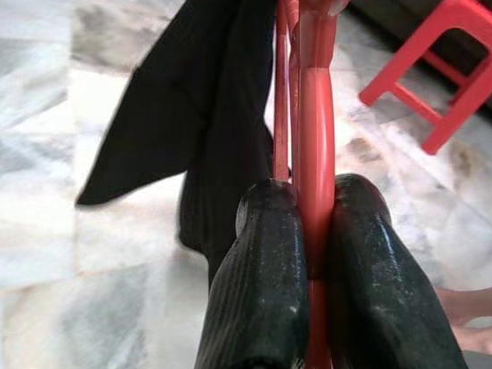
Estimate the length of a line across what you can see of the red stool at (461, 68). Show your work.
Actual size ≈ 29.6 cm
Edge pixels: (417, 29), (490, 95)
Size in the image = √((490 − 417)² + (95 − 29)²) = 98 px
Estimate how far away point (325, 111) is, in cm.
8.4
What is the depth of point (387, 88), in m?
1.22
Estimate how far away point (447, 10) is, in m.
1.01
